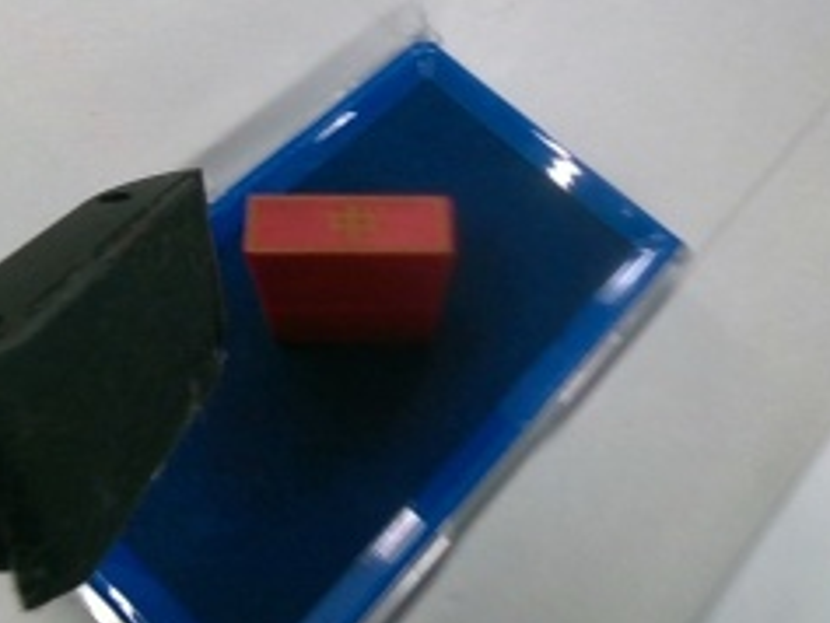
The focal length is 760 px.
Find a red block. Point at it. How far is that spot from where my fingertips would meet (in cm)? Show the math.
Where the fingertips would meet: at (534, 247), depth ≈ 10.8 cm
Red block: at (351, 267), depth ≈ 12.3 cm
Forward = object depth - fingertip depth = 12.3 - 10.8 = 1.5 cm
Right of the fingertips ≈ -2.9 cm
Down from the fingertips ≈ 0.3 cm
Distance = √(forward² + right² + down²) = √(1.5² + (-2.9)² + 0.3²) = 3.3 cm
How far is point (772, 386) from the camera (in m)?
0.183
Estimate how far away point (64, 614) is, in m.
0.142
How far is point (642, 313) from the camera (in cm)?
18.5
